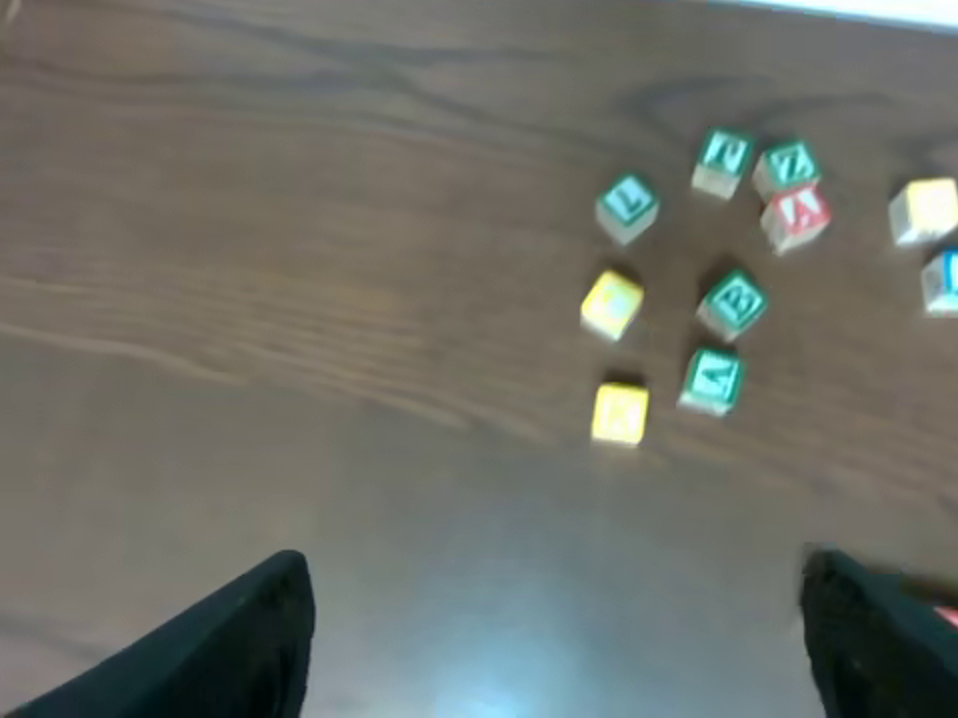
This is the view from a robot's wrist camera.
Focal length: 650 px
Suppose a hand passes sideways just in front of the lens, blocking the block located at (929, 201) earlier than the yellow-topped cube located at (613, 301). From which side, right or left, did it enter?
right
To slide the block located at (929, 201) away from the wooden cube located at (631, 201), which way do I push it, left or right, from the camera's view?
right
